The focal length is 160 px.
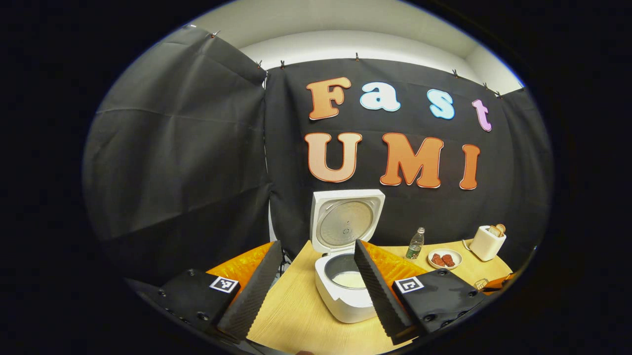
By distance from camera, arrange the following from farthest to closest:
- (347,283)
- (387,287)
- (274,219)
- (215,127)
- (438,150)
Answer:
1. (274,219)
2. (438,150)
3. (215,127)
4. (347,283)
5. (387,287)

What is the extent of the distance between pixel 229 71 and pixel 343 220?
3.288ft

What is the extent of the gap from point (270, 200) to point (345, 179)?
54.2cm

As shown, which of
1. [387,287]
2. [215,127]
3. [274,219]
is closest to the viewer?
[387,287]

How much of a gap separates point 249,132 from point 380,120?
29.61 inches

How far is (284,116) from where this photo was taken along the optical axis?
97.1 centimetres

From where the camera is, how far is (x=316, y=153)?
925mm

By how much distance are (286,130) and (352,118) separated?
43.8cm

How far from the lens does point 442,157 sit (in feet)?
2.180

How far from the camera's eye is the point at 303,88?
2.977 feet

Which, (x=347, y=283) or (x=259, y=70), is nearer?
(x=347, y=283)

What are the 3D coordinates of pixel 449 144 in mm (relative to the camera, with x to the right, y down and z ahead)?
(748, -225, 640)

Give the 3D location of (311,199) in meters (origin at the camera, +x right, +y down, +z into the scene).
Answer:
(-0.036, 0.150, 0.993)

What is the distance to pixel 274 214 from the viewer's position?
106.9cm

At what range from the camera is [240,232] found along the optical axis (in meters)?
0.736

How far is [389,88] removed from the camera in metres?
0.723

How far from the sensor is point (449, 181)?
2.159ft

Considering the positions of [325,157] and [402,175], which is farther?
[325,157]

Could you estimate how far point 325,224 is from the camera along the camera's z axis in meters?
0.450

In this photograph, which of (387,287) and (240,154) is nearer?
(387,287)

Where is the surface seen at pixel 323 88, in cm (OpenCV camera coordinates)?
(4.4, -66.6, 86.4)

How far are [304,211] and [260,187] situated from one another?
0.344m

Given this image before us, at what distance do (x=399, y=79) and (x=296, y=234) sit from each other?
1.391m
